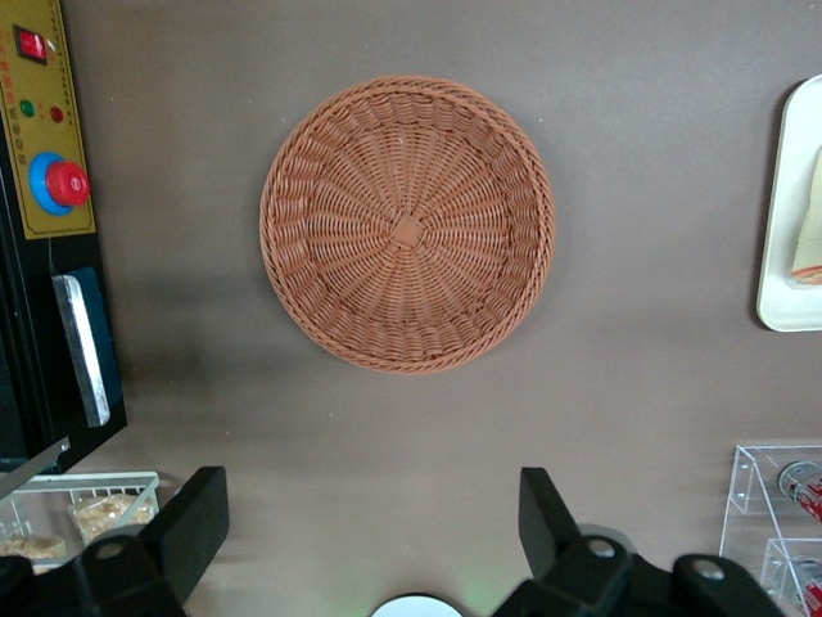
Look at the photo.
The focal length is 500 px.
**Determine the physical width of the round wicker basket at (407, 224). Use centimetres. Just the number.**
28.7

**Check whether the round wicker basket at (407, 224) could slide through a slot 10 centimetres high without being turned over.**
Yes

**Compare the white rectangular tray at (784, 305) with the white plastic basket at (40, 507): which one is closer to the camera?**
white rectangular tray

